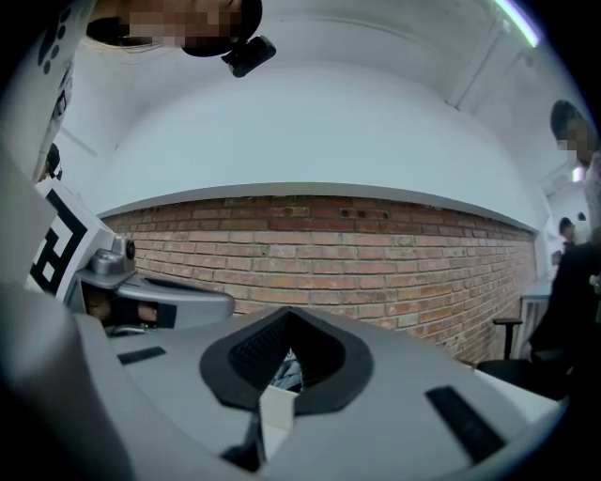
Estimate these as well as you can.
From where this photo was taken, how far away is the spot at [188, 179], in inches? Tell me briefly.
The spot at [188, 179] appears at a camera distance of 19.6in.

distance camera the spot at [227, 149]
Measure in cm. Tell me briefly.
From the viewpoint of this photo, the spot at [227, 149] is 51.1cm away.

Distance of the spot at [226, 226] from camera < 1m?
Yes.

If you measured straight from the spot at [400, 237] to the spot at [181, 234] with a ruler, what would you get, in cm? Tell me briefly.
The direct distance between the spot at [400, 237] and the spot at [181, 234] works out to 103.6cm.

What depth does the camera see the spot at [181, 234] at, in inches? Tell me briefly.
The spot at [181, 234] lies at roughly 23.8in from the camera.

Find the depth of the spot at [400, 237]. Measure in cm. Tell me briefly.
From the viewpoint of this photo, the spot at [400, 237] is 53.7cm away.

